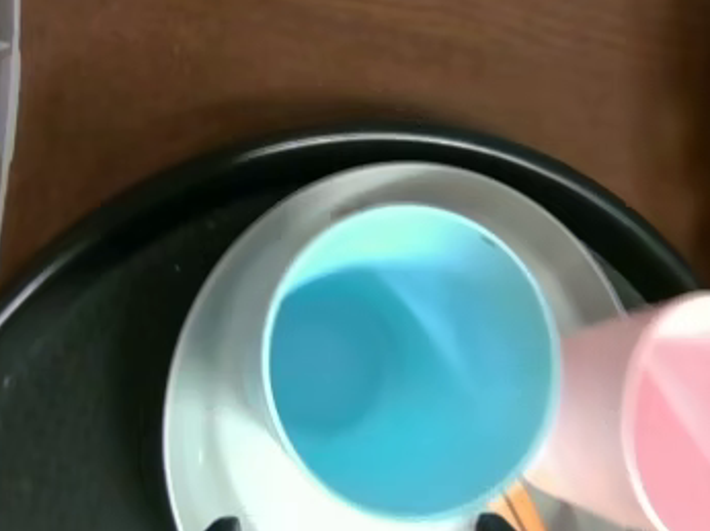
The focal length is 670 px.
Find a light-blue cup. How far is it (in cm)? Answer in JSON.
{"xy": [411, 341], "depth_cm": 24.9}
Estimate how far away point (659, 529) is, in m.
0.181
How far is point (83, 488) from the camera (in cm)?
21.3
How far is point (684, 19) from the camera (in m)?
0.336
